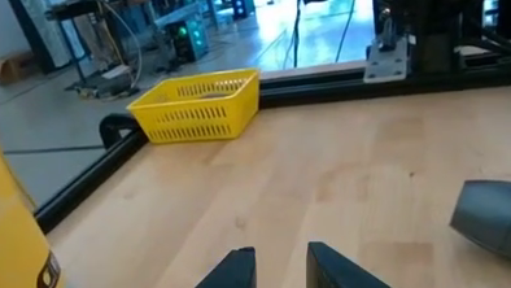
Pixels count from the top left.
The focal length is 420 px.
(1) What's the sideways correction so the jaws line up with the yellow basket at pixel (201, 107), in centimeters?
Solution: left by 5.4
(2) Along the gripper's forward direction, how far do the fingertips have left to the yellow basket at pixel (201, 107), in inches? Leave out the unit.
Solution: 15.7
